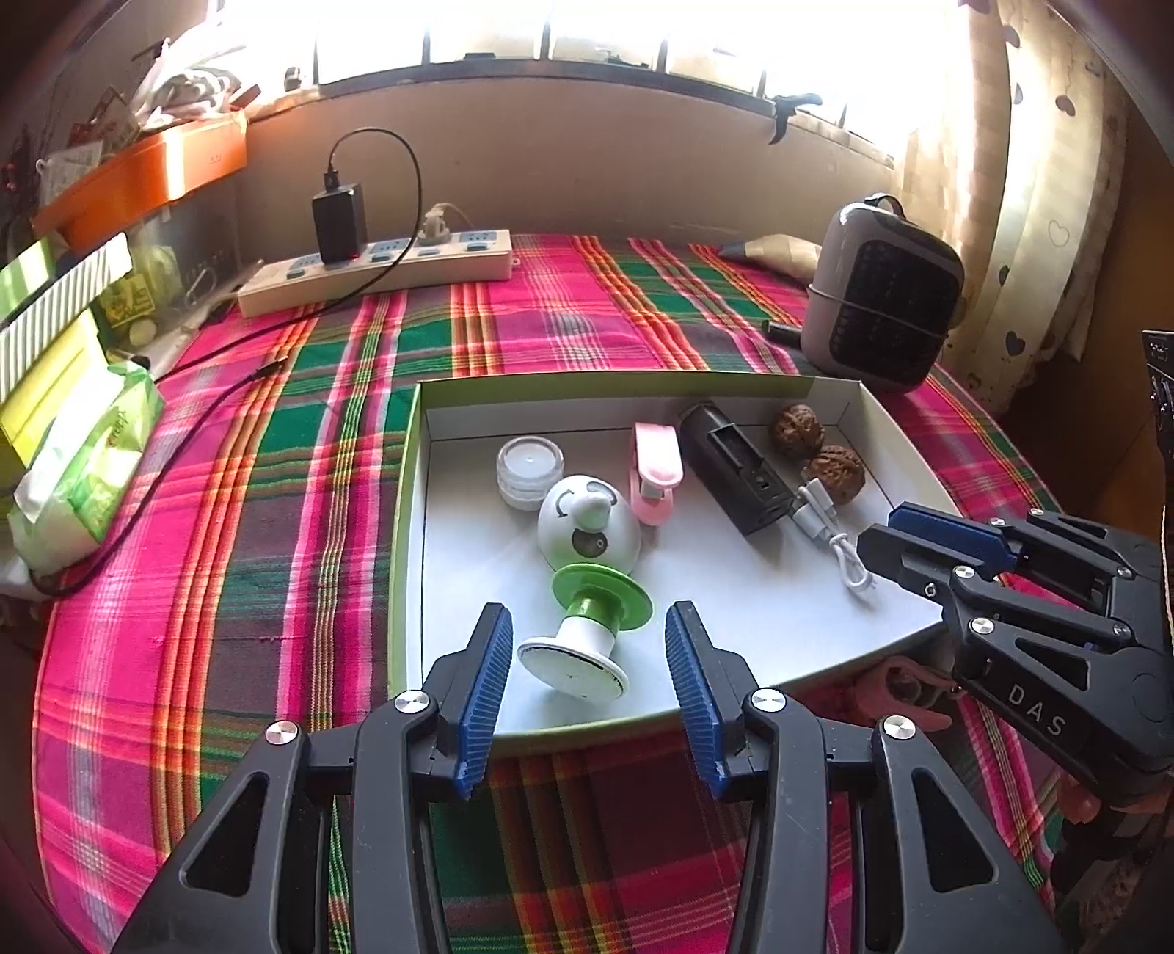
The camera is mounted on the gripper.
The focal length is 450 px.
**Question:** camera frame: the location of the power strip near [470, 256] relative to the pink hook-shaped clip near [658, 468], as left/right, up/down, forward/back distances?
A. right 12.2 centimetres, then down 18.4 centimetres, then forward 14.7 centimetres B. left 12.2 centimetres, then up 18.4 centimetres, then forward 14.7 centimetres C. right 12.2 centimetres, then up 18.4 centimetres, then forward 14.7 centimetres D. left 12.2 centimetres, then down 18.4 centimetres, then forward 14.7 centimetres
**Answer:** B

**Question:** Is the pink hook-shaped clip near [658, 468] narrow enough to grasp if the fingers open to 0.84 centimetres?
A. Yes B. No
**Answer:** B

